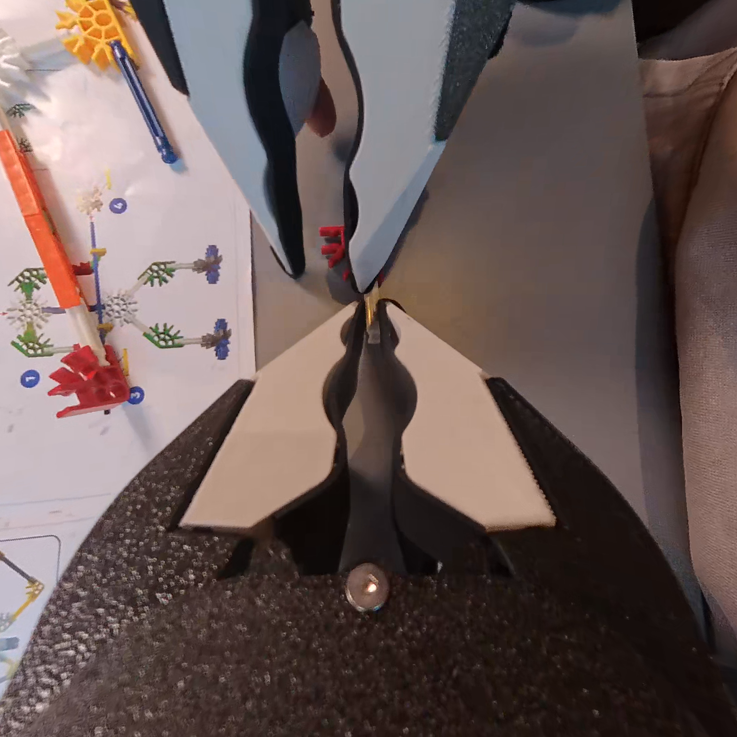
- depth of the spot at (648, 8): 210 millimeters
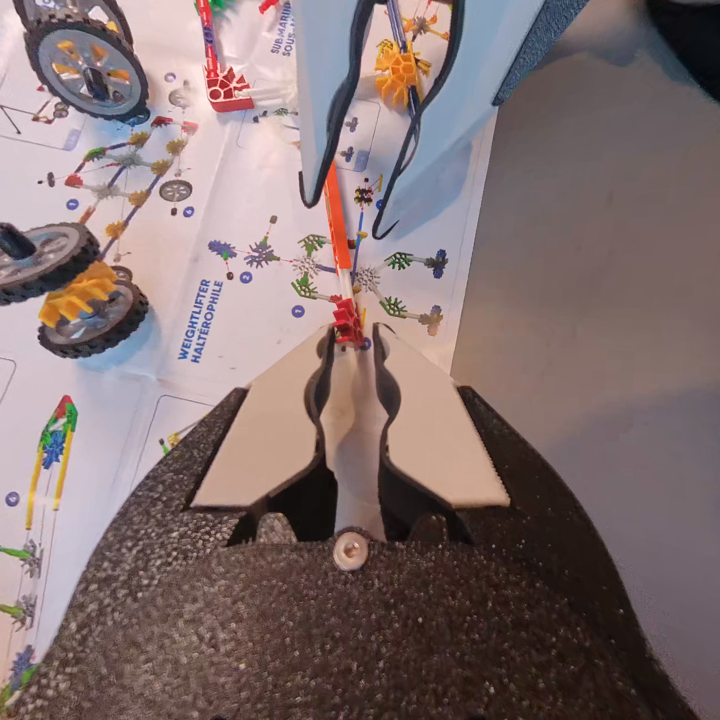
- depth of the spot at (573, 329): 155 millimeters
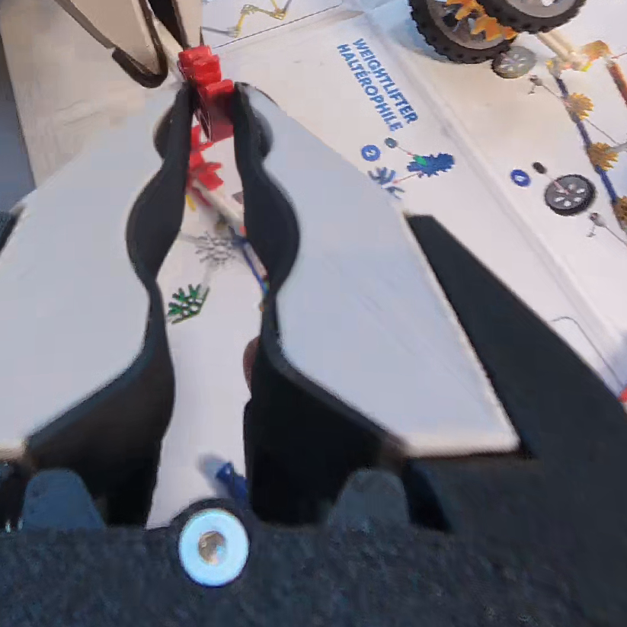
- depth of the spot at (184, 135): 114 millimeters
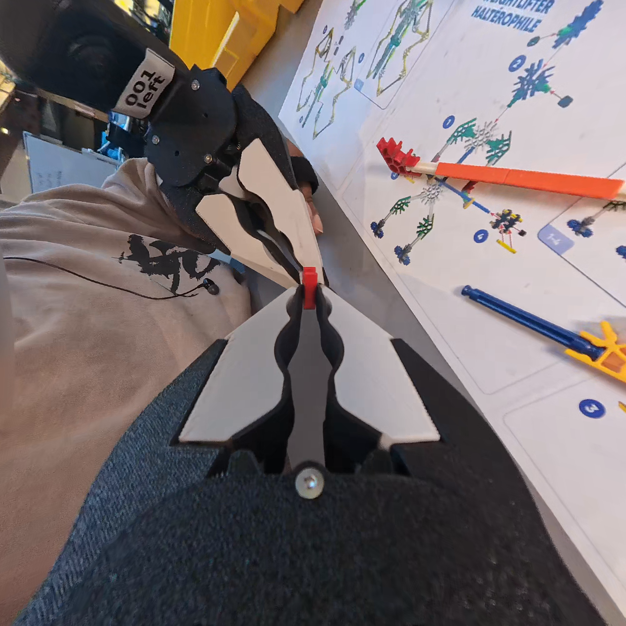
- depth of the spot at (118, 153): 3027 millimeters
